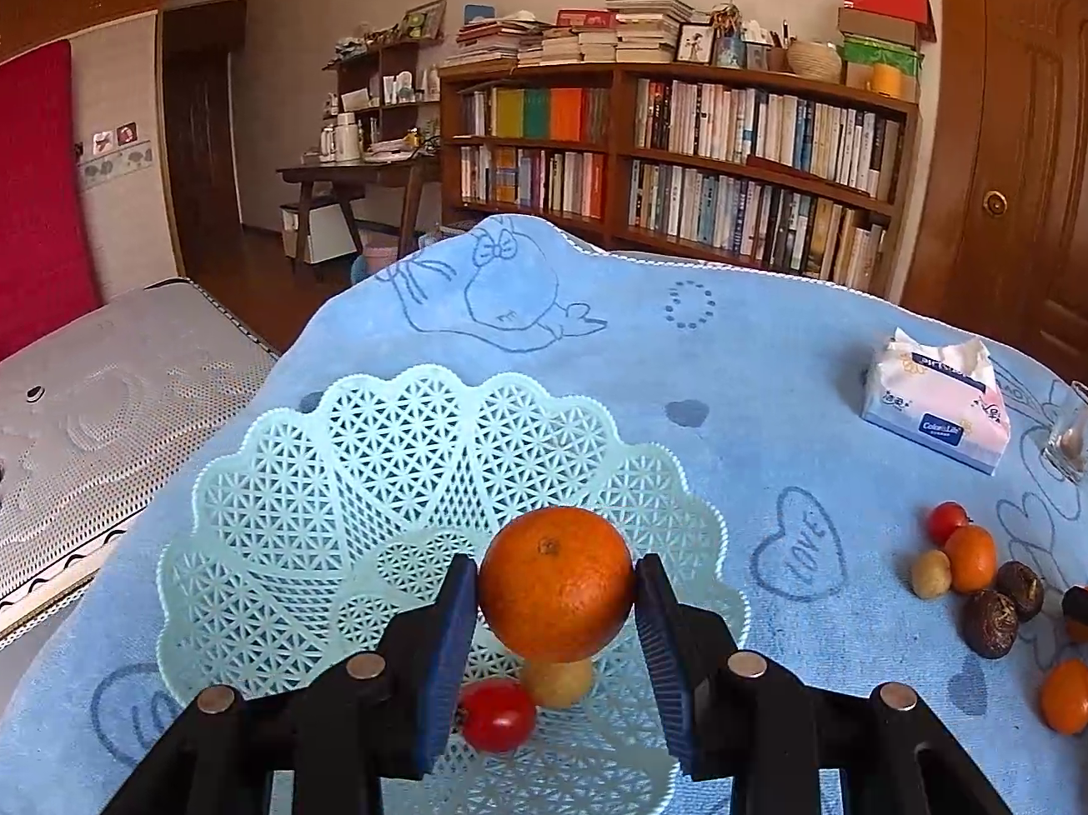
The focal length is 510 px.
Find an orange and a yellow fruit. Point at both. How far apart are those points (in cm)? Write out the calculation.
Orange: at (556, 583), depth ≈ 10.7 cm
Yellow fruit: at (559, 681), depth ≈ 16.8 cm
Offset in the image plane ≈ 5.4 cm
Depth offset = 16.8 - 10.7 = 6.1 cm
Total distance = √(offset in the image plane² + depth offset²) = √(5.4² + 6.1²) = 8.1 cm
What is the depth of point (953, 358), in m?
0.322
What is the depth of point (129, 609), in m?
0.152
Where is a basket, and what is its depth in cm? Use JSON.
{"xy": [358, 495], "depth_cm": 22.9}
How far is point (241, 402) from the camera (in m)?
0.970
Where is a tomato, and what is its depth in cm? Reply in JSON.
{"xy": [498, 714], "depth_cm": 15.7}
